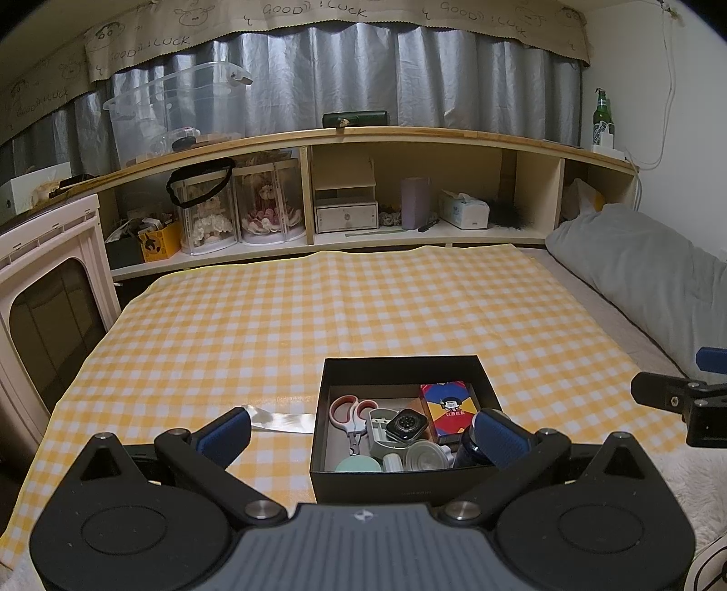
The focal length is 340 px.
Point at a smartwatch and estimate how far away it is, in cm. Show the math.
Location: (405, 424)
Opposite edges: (393, 417), (420, 436)
Apparent size = √((420 − 393)² + (436 − 417)²) = 33 px
Real size ≈ 3.8 cm
Distance from the camera = focal length × real size ÷ apparent size = 340 × 3.8 ÷ 33 = 39.2 cm
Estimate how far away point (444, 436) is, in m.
0.358
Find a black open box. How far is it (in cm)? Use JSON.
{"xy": [402, 364], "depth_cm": 42.3}
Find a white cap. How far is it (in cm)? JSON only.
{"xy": [426, 454], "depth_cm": 32.9}
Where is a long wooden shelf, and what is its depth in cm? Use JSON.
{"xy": [409, 136], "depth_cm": 68.3}
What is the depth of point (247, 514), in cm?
5.7
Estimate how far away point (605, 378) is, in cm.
44.7
